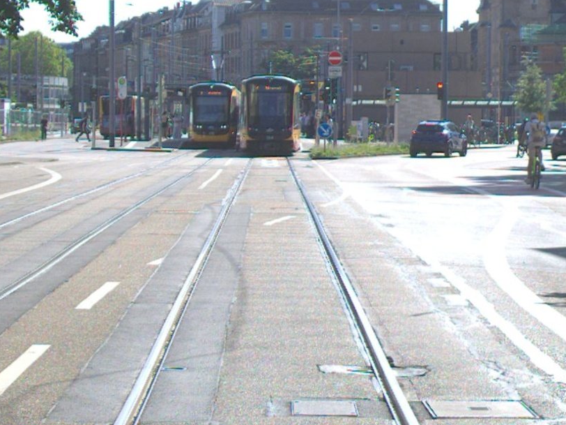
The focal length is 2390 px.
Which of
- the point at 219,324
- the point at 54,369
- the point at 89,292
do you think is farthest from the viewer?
the point at 89,292

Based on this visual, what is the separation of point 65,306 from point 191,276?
169 inches

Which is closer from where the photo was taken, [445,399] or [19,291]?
[445,399]

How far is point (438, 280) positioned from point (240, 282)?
1.97m

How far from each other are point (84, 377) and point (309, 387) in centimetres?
146

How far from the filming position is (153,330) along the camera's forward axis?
17673 mm

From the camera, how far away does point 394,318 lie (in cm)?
1901

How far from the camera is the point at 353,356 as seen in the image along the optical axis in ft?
52.7

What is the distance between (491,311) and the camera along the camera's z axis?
1971cm

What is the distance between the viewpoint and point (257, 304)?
66.2 ft

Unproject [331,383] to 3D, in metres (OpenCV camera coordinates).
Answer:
(0.29, 1.02, 14.38)

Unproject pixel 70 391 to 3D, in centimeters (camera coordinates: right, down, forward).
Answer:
(-122, 102, 1374)

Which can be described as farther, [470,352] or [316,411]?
[470,352]

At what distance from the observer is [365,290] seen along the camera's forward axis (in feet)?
73.7

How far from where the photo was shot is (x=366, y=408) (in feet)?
43.6

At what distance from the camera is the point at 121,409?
42.8 ft

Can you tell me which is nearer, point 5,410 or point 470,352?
point 5,410

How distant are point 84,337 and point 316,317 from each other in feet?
8.01

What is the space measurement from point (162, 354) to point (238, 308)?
3.47m

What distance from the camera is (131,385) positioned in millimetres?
14265

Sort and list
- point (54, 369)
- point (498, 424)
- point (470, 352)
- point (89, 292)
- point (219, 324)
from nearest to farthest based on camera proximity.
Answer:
1. point (498, 424)
2. point (54, 369)
3. point (470, 352)
4. point (219, 324)
5. point (89, 292)

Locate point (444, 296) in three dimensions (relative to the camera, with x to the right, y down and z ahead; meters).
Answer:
(1.42, 0.74, 21.05)

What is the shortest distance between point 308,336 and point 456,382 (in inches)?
118
